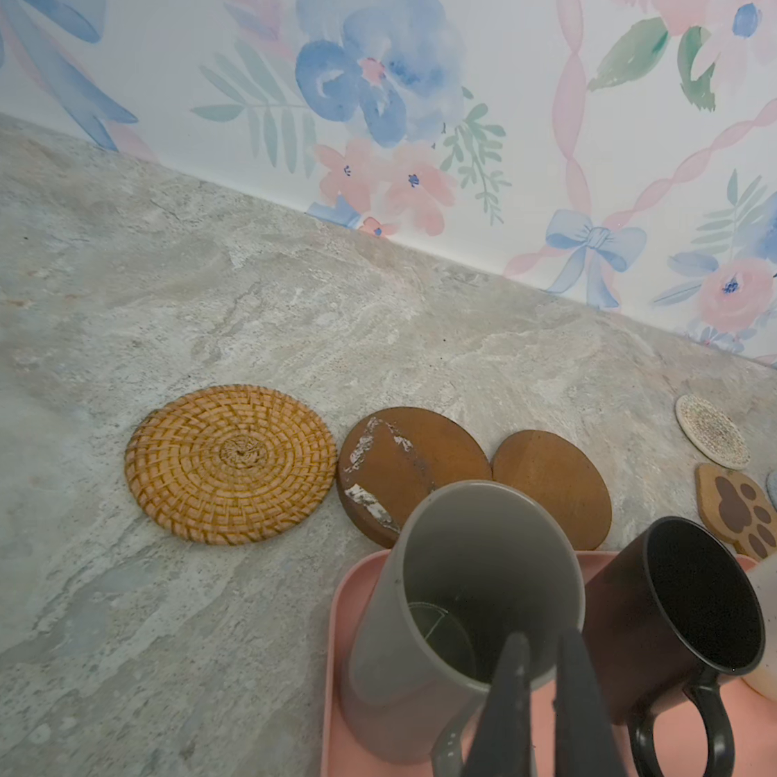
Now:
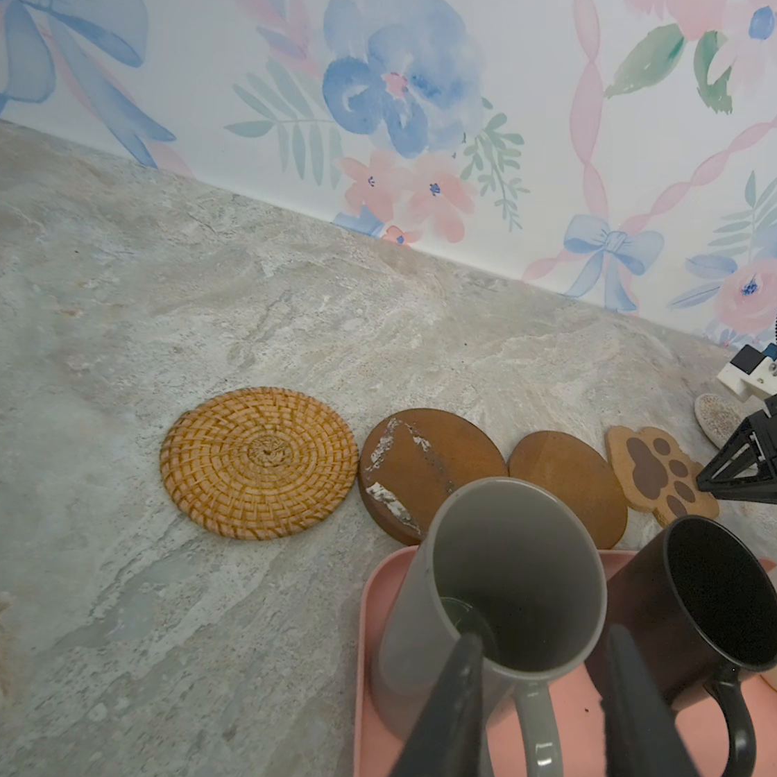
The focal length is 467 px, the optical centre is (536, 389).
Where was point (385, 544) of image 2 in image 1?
[358, 547]
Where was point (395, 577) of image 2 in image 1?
[366, 582]
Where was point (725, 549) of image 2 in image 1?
[704, 549]
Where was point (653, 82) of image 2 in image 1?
[637, 76]
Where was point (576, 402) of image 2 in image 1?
[557, 400]
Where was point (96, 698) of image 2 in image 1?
[38, 718]
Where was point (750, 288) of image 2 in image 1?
[731, 286]
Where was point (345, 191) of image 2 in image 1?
[320, 180]
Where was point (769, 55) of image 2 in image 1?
[751, 53]
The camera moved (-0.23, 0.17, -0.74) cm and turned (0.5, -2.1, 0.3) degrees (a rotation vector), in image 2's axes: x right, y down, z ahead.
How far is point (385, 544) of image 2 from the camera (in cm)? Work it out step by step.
In image 1: (358, 547)
Lens distortion: small, but non-square pixels can throw off triangulation
Depth ≈ 29.4 cm
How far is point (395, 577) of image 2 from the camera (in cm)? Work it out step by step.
In image 1: (366, 582)
Lens distortion: small, but non-square pixels can throw off triangulation
Depth ≈ 27.5 cm
